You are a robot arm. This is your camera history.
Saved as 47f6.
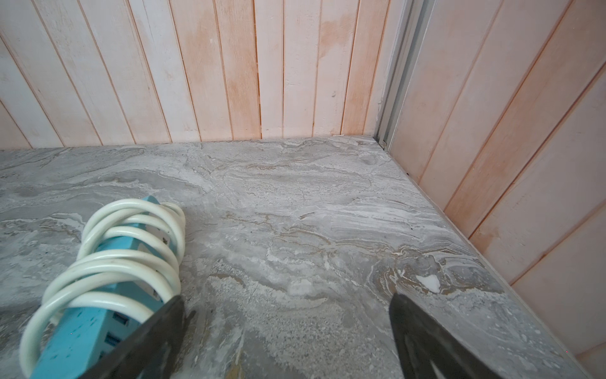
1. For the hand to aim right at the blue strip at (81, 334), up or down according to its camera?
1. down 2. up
1. down
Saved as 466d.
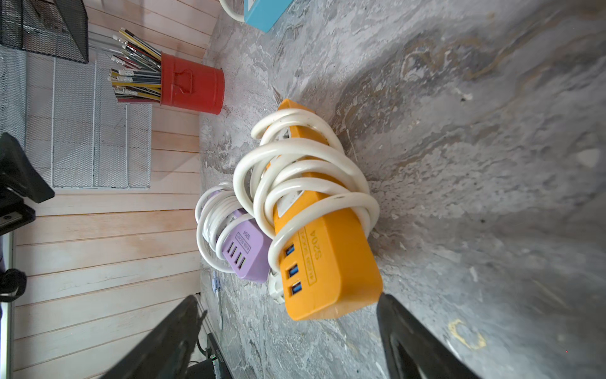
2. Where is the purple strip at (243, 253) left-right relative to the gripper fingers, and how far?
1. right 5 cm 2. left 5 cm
2. left 5 cm
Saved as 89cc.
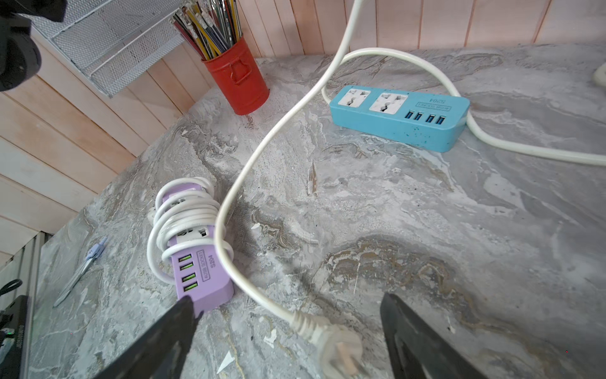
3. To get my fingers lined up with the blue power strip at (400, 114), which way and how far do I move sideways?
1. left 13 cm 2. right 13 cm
2. right 13 cm
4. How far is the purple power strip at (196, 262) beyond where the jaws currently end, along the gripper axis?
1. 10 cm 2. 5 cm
1. 10 cm
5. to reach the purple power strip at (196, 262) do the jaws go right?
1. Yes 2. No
2. No
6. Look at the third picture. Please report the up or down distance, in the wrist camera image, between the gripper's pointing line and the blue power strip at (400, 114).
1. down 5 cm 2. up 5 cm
2. up 5 cm
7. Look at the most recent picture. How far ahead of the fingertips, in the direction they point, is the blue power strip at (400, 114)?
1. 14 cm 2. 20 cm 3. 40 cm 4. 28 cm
2. 20 cm
